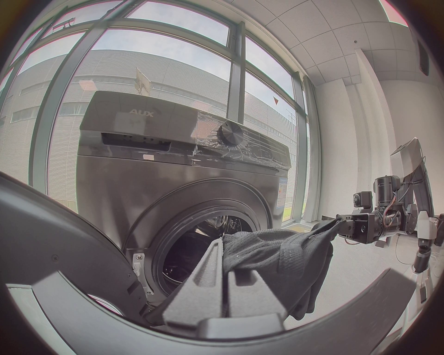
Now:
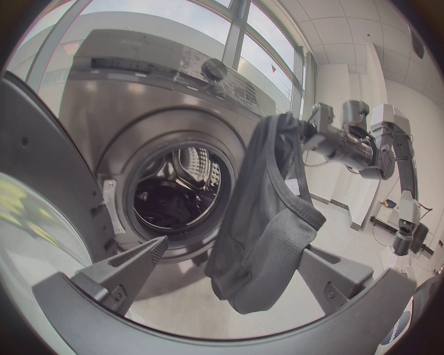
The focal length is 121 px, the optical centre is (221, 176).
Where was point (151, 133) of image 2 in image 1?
[176, 210]
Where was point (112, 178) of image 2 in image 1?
[141, 252]
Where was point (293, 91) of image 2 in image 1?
[297, 118]
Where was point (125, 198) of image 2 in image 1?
[154, 267]
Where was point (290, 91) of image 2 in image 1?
[294, 117]
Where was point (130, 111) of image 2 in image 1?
[153, 191]
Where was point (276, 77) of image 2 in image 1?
[279, 107]
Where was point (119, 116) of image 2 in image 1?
[142, 197]
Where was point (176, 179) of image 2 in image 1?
[195, 230]
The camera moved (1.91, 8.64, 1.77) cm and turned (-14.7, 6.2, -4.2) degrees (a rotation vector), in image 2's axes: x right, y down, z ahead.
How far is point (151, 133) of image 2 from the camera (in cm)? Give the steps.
In image 1: (176, 210)
Lens distortion: too large to triangulate
Depth by eye ≈ 21.0 cm
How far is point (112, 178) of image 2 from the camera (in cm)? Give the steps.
In image 1: (141, 252)
Lens distortion: too large to triangulate
Depth by eye ≈ 18.8 cm
